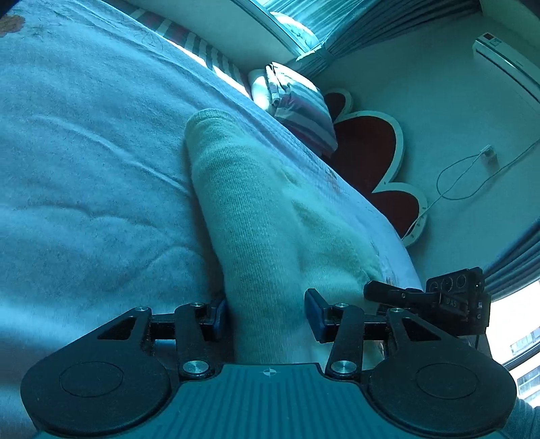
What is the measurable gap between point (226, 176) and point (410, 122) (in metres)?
1.690

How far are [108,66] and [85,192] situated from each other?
14.1 cm

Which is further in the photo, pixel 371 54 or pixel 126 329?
pixel 371 54

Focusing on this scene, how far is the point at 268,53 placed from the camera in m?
1.496

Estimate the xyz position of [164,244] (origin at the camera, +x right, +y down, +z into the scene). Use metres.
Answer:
(-0.063, 0.006, 0.141)

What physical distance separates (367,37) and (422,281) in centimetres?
174.0

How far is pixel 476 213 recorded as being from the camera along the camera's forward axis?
39.71 inches

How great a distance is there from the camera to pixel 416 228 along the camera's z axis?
1173mm

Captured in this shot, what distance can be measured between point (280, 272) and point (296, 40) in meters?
2.070

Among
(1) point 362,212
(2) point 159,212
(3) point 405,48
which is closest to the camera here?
(2) point 159,212

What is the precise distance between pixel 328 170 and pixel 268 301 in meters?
0.465

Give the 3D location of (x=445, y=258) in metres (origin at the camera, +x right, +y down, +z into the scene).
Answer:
(0.907, 0.127, 1.090)

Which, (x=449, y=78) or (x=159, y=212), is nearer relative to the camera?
(x=159, y=212)

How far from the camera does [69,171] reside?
10.2 centimetres

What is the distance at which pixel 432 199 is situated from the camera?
1.201 meters

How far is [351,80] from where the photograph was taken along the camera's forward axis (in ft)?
5.618

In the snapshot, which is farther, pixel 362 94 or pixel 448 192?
pixel 362 94

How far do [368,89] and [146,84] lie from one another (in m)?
1.936

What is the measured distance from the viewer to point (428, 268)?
1.142 meters

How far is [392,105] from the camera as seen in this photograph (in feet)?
4.841

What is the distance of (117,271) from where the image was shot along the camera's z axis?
0.358 feet

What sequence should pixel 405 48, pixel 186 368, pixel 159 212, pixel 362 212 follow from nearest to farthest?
pixel 186 368 < pixel 159 212 < pixel 362 212 < pixel 405 48

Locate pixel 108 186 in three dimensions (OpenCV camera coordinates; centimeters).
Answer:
(-9.3, -2.7, 12.2)
